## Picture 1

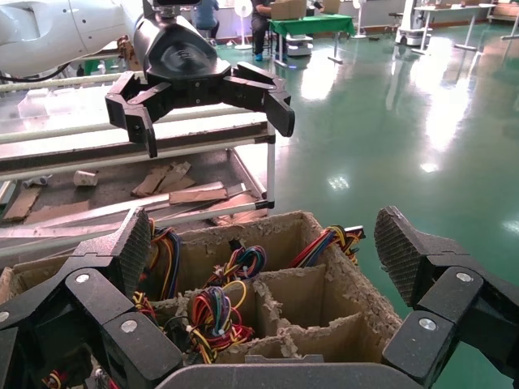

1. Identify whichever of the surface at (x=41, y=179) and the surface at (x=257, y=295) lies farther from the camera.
surface at (x=41, y=179)
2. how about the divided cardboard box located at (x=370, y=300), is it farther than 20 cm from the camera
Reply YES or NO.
YES.
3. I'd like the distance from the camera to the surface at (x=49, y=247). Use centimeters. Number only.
119.1
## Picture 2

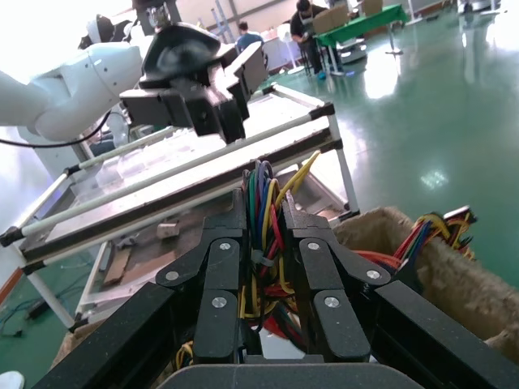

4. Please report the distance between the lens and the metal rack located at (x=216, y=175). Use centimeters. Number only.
107.1
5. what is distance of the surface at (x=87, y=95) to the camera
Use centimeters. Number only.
50.0
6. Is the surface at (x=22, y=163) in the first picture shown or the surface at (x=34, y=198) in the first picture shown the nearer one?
surface at (x=22, y=163) in the first picture shown
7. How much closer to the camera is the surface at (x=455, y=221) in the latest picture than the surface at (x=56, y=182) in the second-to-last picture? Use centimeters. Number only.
127.0
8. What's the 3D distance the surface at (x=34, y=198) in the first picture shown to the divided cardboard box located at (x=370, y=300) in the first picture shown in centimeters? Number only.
157.6
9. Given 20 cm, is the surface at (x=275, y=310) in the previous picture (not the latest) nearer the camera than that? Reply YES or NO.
NO.
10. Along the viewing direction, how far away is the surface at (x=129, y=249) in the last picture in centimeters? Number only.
166.8
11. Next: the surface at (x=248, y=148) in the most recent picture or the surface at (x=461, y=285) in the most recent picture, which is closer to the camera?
surface at (x=461, y=285) in the most recent picture
